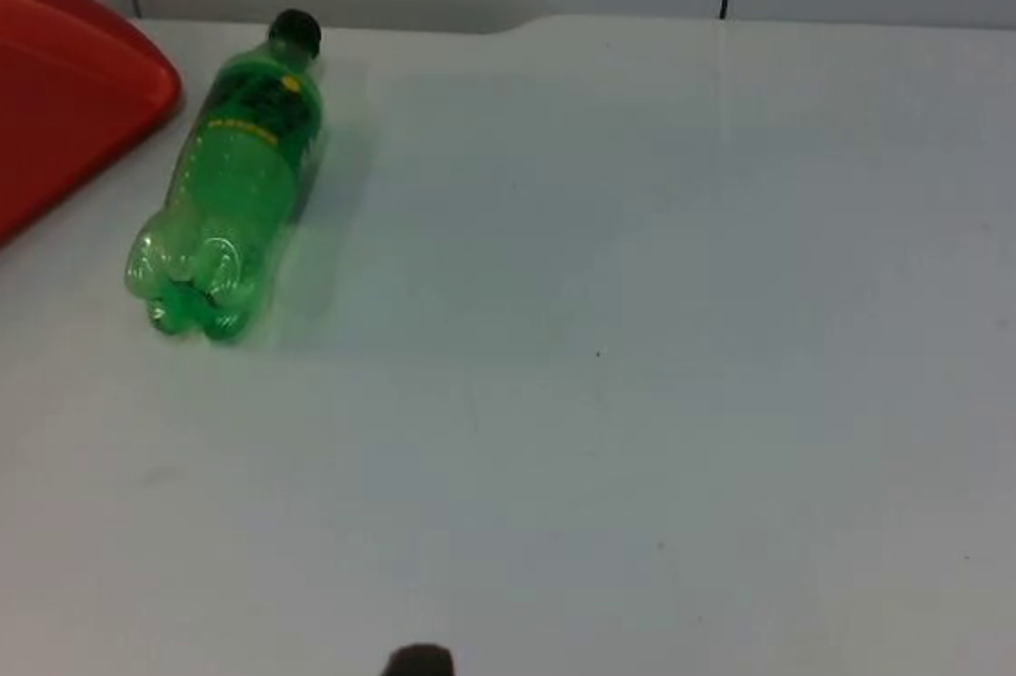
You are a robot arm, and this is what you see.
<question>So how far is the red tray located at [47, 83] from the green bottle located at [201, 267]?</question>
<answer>Around 9.9 in.</answer>
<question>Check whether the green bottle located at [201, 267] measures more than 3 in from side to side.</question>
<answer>No.</answer>
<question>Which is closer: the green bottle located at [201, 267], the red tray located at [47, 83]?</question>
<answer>The green bottle.</answer>
